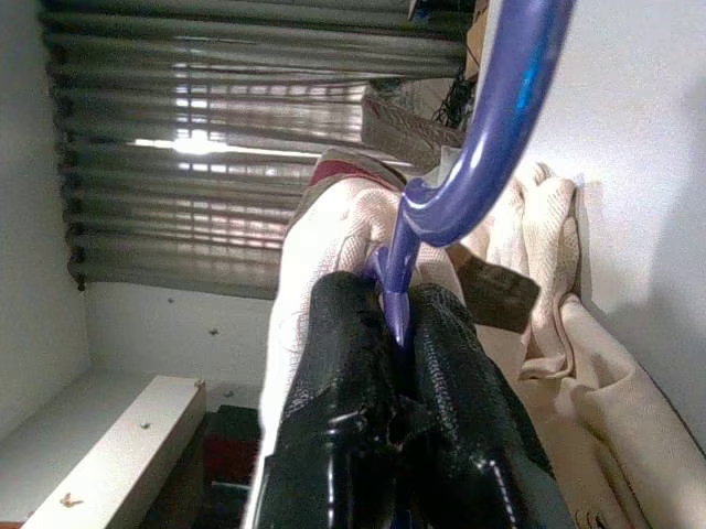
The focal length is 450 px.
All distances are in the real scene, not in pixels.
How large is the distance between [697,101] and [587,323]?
0.099 m

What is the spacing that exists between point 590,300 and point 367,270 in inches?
6.42

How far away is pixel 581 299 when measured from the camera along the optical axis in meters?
0.223

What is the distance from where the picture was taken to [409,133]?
1218 millimetres

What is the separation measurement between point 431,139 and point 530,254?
3.302 ft

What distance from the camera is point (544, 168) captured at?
0.279 m

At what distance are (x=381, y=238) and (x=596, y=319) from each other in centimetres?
15.1

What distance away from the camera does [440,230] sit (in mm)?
62

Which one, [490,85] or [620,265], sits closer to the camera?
[490,85]

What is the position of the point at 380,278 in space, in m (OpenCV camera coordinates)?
(0.005, 0.003, 0.090)

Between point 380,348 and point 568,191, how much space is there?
0.207 meters

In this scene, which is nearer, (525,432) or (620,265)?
(525,432)

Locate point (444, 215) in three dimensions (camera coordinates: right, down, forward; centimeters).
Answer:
(1.2, -0.7, 6.1)

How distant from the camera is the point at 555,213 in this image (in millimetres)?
239

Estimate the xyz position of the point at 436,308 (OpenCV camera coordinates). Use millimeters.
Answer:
(14, 8, 77)

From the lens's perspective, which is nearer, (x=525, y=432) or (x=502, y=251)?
(x=525, y=432)

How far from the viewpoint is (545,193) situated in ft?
0.830

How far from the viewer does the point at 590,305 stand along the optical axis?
0.214 metres

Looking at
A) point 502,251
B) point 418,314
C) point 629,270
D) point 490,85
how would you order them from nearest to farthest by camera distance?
point 490,85, point 418,314, point 629,270, point 502,251

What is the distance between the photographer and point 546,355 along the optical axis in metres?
0.226

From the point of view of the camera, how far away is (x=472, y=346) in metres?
0.069

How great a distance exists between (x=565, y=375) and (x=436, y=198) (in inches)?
7.14

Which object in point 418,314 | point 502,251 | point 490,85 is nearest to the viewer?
point 490,85
